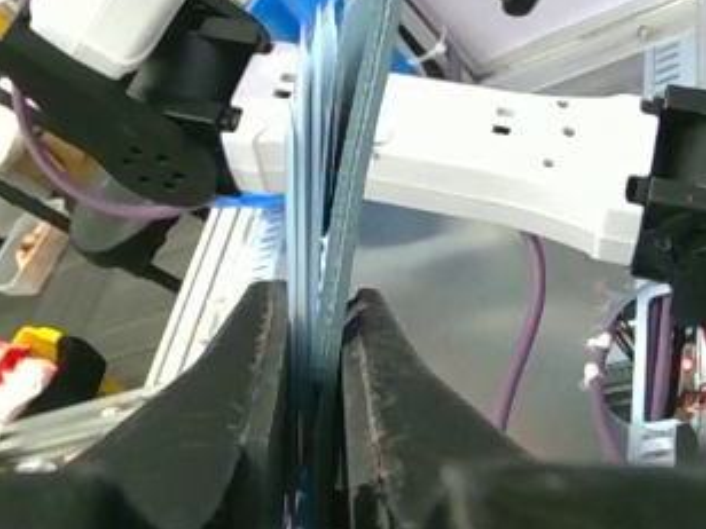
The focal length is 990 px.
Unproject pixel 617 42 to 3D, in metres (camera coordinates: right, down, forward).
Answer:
(0.197, -0.166, 0.732)

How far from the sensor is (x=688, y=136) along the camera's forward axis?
427 mm

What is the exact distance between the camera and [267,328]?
0.119m

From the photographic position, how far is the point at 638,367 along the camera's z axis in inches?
21.87

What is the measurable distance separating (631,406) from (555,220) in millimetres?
157

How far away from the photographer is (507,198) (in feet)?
1.452

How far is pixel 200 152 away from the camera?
18.34 inches

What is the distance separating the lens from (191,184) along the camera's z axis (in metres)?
0.478

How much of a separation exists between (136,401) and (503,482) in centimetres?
82.5

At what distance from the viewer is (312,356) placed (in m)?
0.114

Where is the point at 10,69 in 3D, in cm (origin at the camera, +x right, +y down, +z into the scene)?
(-15.5, -8.8, 44.0)

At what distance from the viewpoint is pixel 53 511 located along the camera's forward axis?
0.111ft

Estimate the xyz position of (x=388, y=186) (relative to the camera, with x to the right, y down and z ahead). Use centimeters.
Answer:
(1.7, -3.8, 47.1)

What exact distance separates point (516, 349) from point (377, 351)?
52.0cm

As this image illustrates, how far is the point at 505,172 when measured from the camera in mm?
435

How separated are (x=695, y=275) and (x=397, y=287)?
0.329m

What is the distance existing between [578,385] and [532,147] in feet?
0.627

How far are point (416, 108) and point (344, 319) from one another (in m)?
0.345
